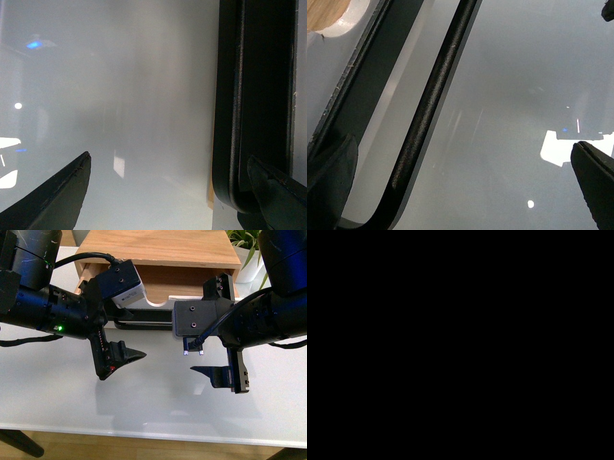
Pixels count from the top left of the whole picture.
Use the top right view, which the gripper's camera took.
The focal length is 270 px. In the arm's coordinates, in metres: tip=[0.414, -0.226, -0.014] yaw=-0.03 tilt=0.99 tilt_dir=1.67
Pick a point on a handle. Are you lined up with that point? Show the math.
Handle: at (438, 79)
Spot straight below the gripper: (477, 191)
Offset right in the image ≈ -0.007 m
Offset up in the image ≈ 0.022 m
Image right, in the arm's axes = (cos(yaw), sin(yaw)) = (cos(-0.03), sin(-0.03)) = (1.000, -0.030)
Image up, in the arm's axes = (-sin(yaw), cos(yaw)) = (0.030, 1.000)
Move = offset right * image right + offset up * image up = -0.007 * (1.000, -0.030) + 0.022 * (0.030, 1.000) = (-0.006, 0.022) m
Target = tip + move = (0.414, -0.226) + (-0.006, 0.022) = (0.408, -0.204) m
Length of the move = sqrt((-0.006)^2 + 0.022^2) = 0.023 m
Lined up (within 0.02 m)? 0.023 >= 0.02, so no
